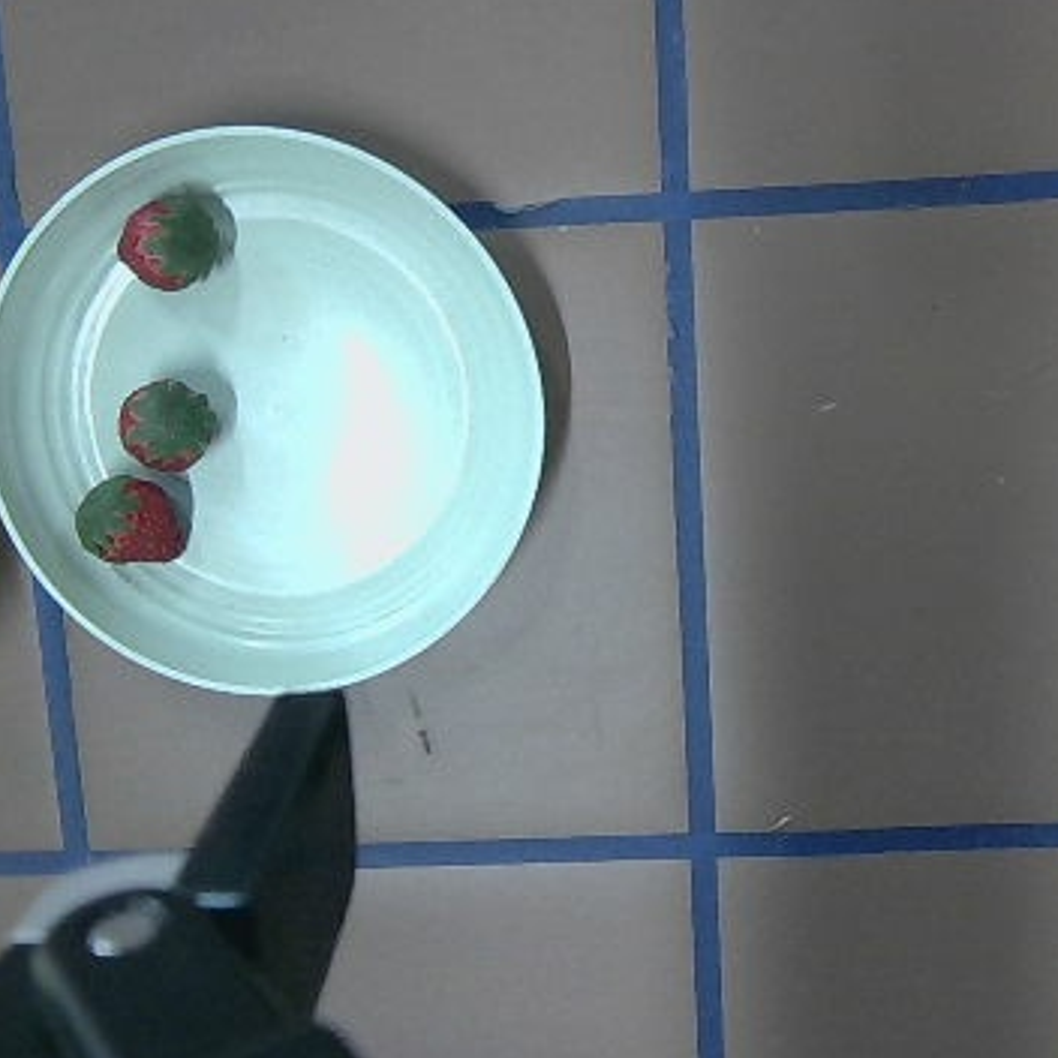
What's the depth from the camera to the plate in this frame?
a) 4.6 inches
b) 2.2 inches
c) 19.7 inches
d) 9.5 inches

c) 19.7 inches

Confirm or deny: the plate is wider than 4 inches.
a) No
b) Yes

b) Yes

